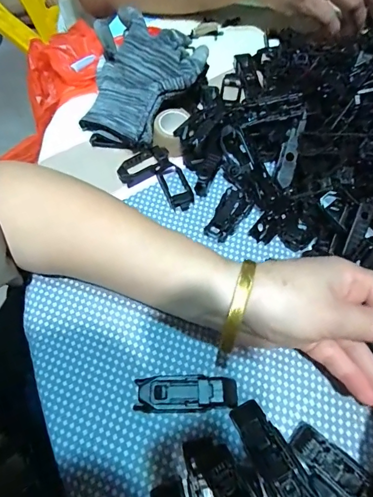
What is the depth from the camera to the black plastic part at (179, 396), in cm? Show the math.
Opposite edges: (137, 393), (237, 393)
Actual size across the view ≈ 6.6 cm
Size in pixels = 237 − 137 = 100 px
Focal length ≈ 370 px
Distance = focal length × actual size ÷ size in pixels = 370 × 6.6 ÷ 100 = 24.4 cm
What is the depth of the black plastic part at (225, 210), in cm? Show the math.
Opposite edges: (246, 193), (217, 241)
Actual size across the view ≈ 4.8 cm
Size in pixels = √((246 − 217)² + (241 − 193)²) = 56 px
Distance = focal length × actual size ÷ size in pixels = 370 × 4.8 ÷ 56 = 31.7 cm
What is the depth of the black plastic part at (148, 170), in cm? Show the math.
Opposite edges: (119, 178), (168, 151)
Actual size across the view ≈ 5.1 cm
Size in pixels = √((168 − 119)² + (178 − 151)²) = 56 px
Distance = focal length × actual size ÷ size in pixels = 370 × 5.1 ÷ 56 = 33.7 cm
